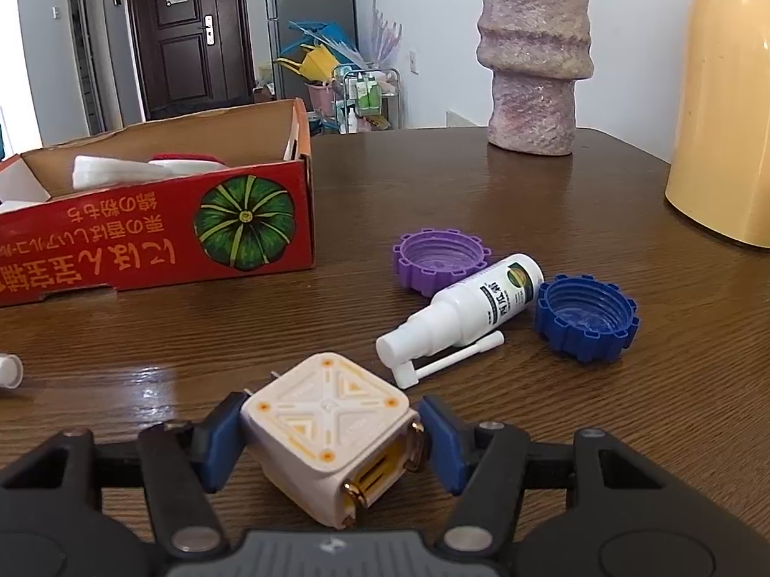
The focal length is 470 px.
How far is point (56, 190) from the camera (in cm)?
44.6
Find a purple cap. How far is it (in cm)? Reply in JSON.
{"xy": [442, 258], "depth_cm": 25.3}
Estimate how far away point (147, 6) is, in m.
3.617
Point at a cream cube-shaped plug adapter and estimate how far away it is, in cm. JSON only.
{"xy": [326, 416], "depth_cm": 12.0}
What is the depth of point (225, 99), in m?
4.275
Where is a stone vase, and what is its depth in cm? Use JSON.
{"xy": [535, 50], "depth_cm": 39.8}
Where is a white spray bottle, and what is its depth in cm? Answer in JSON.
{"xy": [469, 305], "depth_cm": 19.9}
